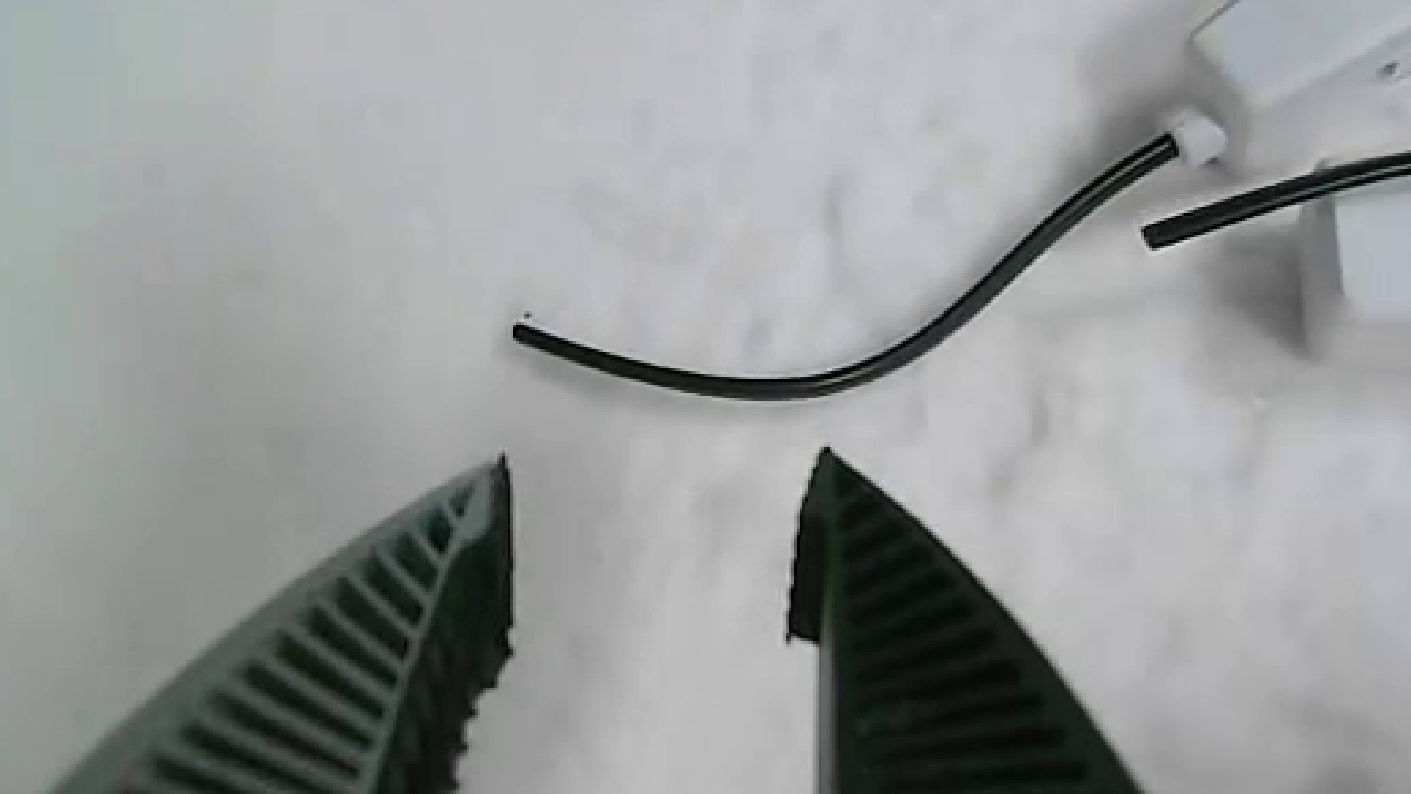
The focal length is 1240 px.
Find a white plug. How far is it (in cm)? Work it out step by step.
Position in the image: (1376, 246)
Opposite edges: (1375, 189), (1375, 366)
Apparent size = 366 - 189 = 177 px
Actual size ≈ 2.5 cm
Depth = focal length × actual size / apparent size = 1240 × 2.5 / 177 = 17.5 cm
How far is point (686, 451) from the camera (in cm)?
18.4
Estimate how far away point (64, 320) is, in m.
0.210
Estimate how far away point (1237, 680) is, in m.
0.162
